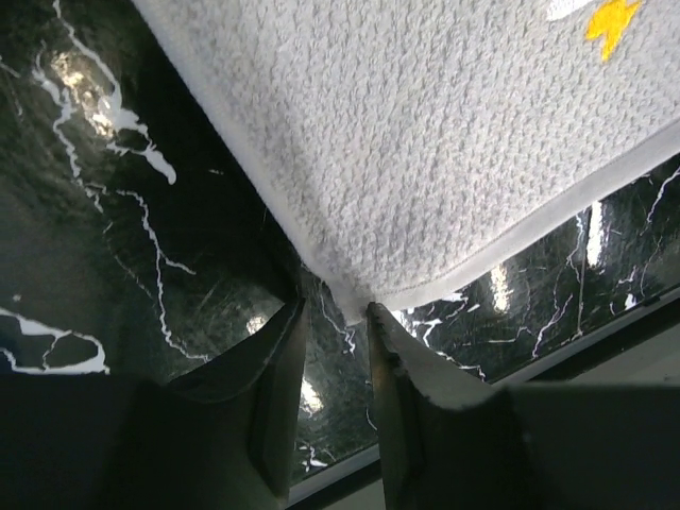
Question: Along the viewing direction, how far away is the surface at x=392, y=271?
A) 84mm
B) 48mm
C) 146mm
D) 256mm
Answer: C)

Question: Quick check: how far is the surface at x=615, y=355 from the surface at x=557, y=366?
A) 15mm
B) 27mm
C) 47mm
Answer: C)

Question: In this image, is the surface at x=109, y=345 over 310mm away from the camera?
A) No
B) Yes
Answer: A)

Question: Can you tell me whether the surface at x=421, y=319 or the surface at x=129, y=208 is closer to the camera?
A) the surface at x=421, y=319
B) the surface at x=129, y=208
Answer: B)

Question: Estimate how far from the lens the surface at x=557, y=366 is.
A) 243mm
B) 82mm
C) 141mm
Answer: A)

Question: Of the two, the surface at x=615, y=355 and the surface at x=364, y=388, which one is farther back?
A) the surface at x=615, y=355
B) the surface at x=364, y=388
Answer: A)

